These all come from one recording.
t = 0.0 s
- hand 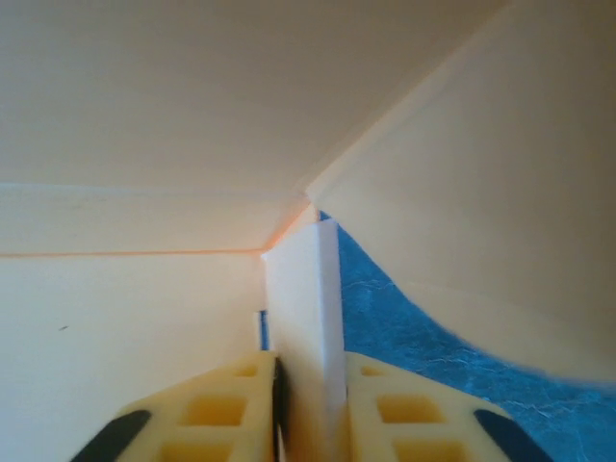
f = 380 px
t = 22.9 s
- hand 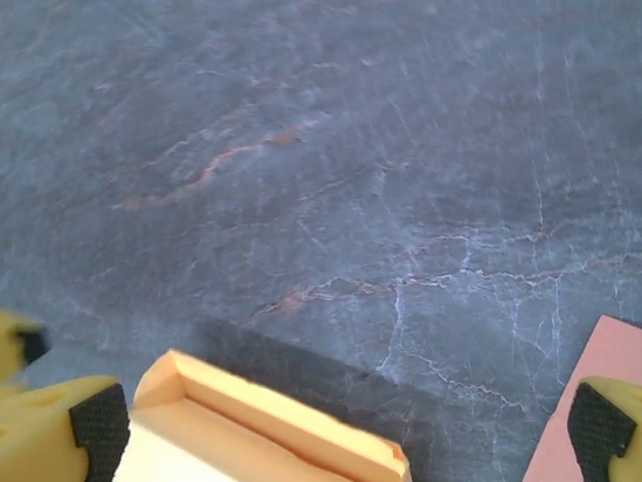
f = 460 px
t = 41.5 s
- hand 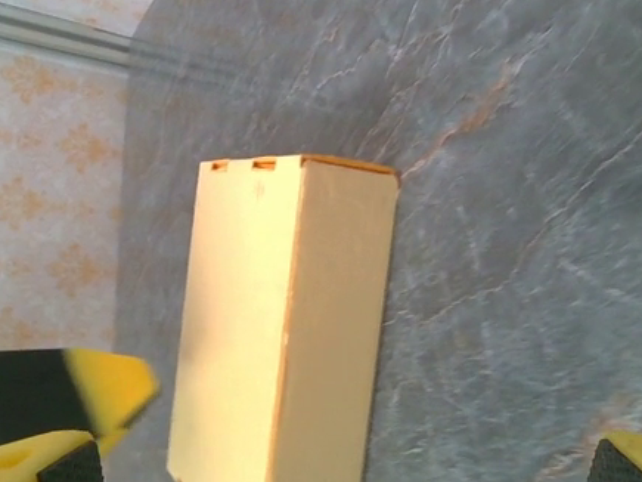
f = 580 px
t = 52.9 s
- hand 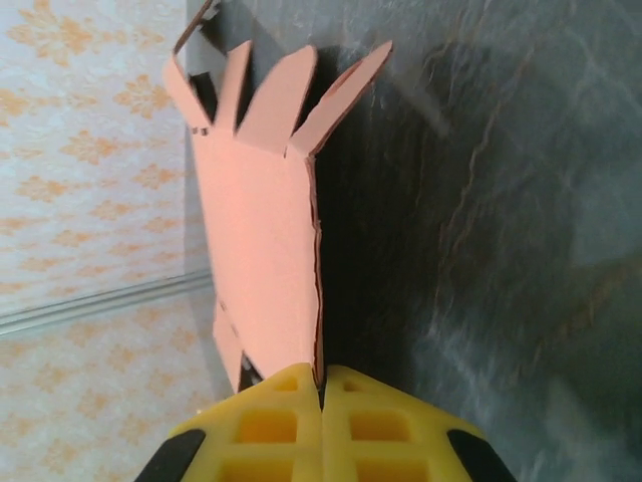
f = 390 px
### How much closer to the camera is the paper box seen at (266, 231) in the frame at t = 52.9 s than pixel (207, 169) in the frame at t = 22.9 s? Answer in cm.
11.3 cm

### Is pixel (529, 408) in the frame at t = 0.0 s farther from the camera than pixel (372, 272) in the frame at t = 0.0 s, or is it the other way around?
Pixel (372, 272) in the frame at t = 0.0 s

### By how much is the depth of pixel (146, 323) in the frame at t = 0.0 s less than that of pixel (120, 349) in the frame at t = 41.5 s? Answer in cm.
44.7 cm

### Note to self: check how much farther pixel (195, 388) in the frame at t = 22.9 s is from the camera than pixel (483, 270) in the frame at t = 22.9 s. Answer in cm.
5.5 cm

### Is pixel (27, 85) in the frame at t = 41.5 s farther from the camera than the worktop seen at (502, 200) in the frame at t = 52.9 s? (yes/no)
Yes

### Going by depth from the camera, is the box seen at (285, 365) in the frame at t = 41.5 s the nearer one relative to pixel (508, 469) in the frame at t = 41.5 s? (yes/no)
No

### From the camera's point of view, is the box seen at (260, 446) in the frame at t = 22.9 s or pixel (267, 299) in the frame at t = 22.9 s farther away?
Pixel (267, 299) in the frame at t = 22.9 s

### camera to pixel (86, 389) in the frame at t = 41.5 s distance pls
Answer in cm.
21.7 cm

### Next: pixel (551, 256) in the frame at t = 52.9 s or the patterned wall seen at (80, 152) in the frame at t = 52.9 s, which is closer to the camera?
Pixel (551, 256) in the frame at t = 52.9 s

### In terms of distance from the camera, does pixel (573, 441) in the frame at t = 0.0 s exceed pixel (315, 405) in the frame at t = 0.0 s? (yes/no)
Yes

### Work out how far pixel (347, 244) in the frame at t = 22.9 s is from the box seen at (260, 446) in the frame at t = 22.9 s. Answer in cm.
10.7 cm

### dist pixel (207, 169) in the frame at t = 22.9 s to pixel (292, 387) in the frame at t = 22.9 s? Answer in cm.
15.4 cm

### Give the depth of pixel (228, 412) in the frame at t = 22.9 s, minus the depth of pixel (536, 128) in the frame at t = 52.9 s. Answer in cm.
17.4 cm

